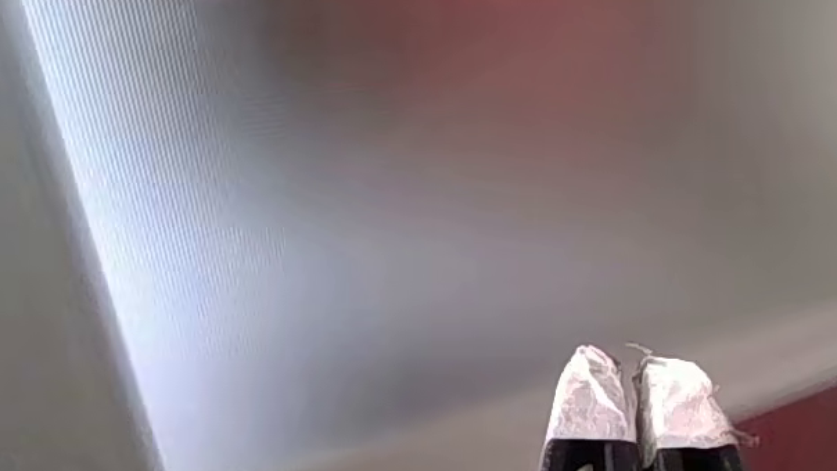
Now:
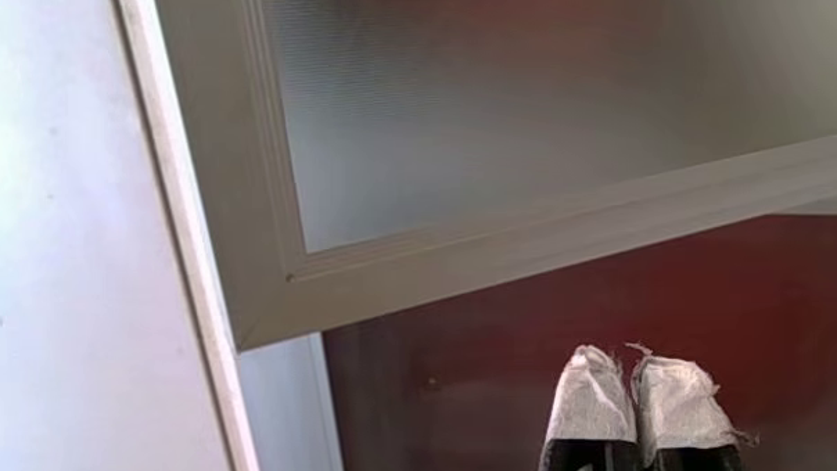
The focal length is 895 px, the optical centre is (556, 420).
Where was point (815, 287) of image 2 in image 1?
out of view
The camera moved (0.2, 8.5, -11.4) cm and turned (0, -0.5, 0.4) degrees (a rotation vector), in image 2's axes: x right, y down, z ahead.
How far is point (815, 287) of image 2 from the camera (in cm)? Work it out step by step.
Same point in image 1: out of view, so can't triangulate
Depth by eye: about 63.0 cm
